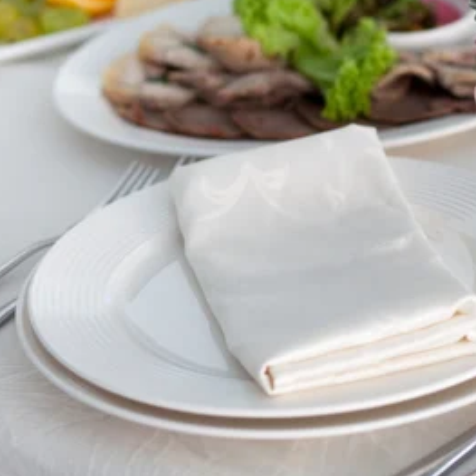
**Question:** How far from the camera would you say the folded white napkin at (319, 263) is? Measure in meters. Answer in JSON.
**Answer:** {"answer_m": 1.002}

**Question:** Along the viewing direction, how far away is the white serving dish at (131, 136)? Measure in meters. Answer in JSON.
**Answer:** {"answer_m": 1.216}

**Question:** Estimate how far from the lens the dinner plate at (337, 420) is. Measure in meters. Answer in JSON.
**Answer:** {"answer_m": 0.914}

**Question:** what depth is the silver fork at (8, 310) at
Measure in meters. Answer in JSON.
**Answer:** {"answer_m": 1.033}

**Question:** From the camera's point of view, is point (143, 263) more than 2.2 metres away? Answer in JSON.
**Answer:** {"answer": false}

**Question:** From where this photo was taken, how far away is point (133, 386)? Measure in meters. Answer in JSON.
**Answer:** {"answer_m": 0.920}

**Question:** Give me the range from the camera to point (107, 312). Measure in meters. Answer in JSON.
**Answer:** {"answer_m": 0.989}

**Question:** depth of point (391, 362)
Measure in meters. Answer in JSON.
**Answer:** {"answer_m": 0.930}

